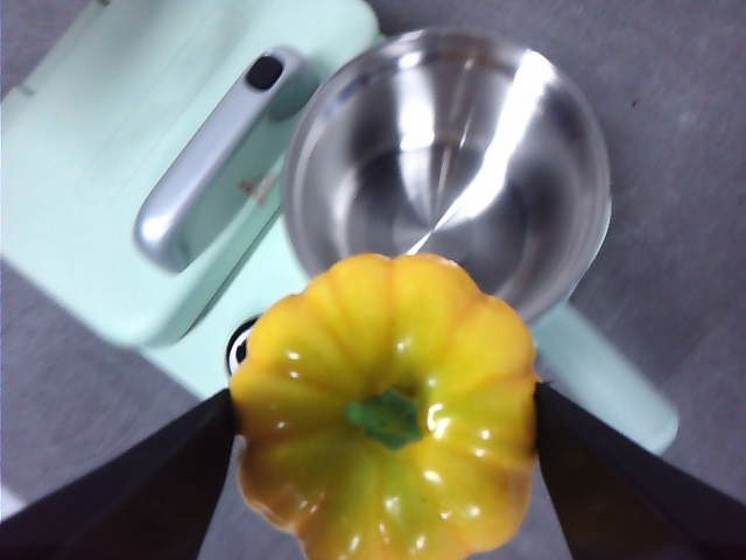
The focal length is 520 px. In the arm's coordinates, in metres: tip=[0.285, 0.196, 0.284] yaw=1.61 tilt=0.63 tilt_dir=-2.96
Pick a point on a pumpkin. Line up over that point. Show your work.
Pumpkin: pixel (385, 403)
Spot straight below the gripper: (386, 404)
Offset right in the picture ≈ 0.002 m
Offset up in the picture ≈ 0.000 m
Picture right, in the arm's axes = (cos(yaw), sin(yaw)) = (cos(1.61), sin(1.61)) = (-0.039, 0.999)
Picture up, in the arm's axes = (-sin(yaw), cos(yaw)) = (-0.999, -0.039)
Move = offset right * picture right + offset up * picture up = 0.002 * (-0.039, 0.999) + 0.000 * (-0.999, -0.039) = (0.000, 0.002) m
Goal = tip + move = (0.285, 0.196) + (0.000, 0.002) = (0.285, 0.198) m
Distance to move = sqrt(0.000^2 + 0.002^2) = 0.002 m
Lined up to begin with (within 0.02 m)? 0.002 < 0.02, so yes
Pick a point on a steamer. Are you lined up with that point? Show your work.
Steamer: pixel (449, 163)
Spot straight below the gripper: (386, 404)
Offset right in the picture ≈ 0.023 m
Offset up in the picture ≈ 0.149 m
Picture right, in the arm's axes = (cos(yaw), sin(yaw)) = (cos(1.61), sin(1.61)) = (-0.039, 0.999)
Picture up, in the arm's axes = (-sin(yaw), cos(yaw)) = (-0.999, -0.039)
Move = offset right * picture right + offset up * picture up = 0.023 * (-0.039, 0.999) + 0.149 * (-0.999, -0.039) = (-0.150, 0.017) m
Goal = tip + move = (0.285, 0.196) + (-0.150, 0.017) = (0.135, 0.213) m
Distance to move = sqrt((-0.150)^2 + 0.017^2) = 0.151 m
Lined up (within 0.02 m)? 0.151 >= 0.02, so no
